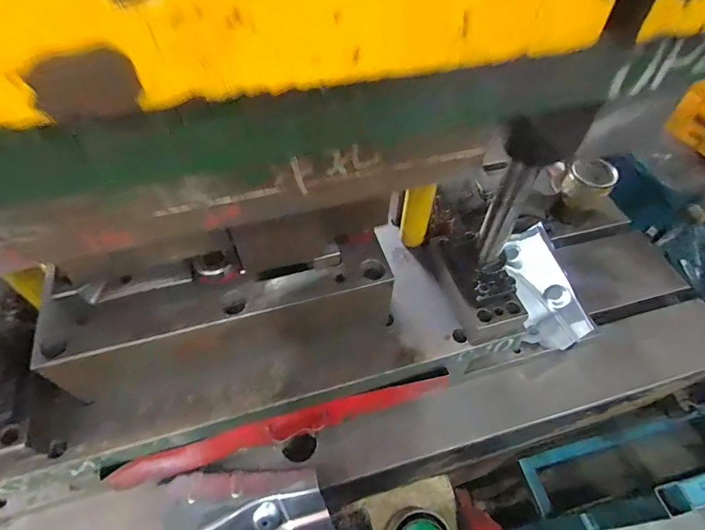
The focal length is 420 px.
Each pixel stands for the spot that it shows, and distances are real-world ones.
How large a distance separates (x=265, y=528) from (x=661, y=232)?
1.836m

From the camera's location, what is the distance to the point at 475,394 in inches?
25.42

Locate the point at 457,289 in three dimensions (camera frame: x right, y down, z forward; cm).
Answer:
(13.7, 3.2, 54.5)

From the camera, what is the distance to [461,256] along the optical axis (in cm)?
53.8

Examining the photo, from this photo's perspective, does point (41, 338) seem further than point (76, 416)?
No

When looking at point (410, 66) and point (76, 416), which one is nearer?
point (410, 66)

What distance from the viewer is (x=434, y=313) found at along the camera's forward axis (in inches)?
22.45

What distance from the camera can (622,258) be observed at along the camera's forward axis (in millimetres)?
771

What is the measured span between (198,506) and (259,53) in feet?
1.679

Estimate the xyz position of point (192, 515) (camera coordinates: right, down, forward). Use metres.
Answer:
(-0.184, 0.287, 0.478)

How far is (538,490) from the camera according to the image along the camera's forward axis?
37.70 inches

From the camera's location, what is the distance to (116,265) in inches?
16.69

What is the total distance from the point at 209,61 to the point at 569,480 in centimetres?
184.9

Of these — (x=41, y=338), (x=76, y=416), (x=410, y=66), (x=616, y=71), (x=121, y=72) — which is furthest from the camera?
(x=76, y=416)

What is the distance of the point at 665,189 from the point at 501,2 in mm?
1807

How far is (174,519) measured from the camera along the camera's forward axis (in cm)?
47.1

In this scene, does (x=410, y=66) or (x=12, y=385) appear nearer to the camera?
(x=410, y=66)

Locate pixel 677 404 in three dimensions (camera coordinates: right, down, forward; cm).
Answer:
(59.4, 25.5, 76.1)

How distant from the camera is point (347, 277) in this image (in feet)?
1.597

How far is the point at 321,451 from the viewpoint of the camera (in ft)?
1.908

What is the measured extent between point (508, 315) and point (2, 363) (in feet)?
1.881

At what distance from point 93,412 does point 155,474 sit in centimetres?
10.6

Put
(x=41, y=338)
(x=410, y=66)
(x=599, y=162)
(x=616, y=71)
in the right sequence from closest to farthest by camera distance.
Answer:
(x=410, y=66)
(x=616, y=71)
(x=41, y=338)
(x=599, y=162)
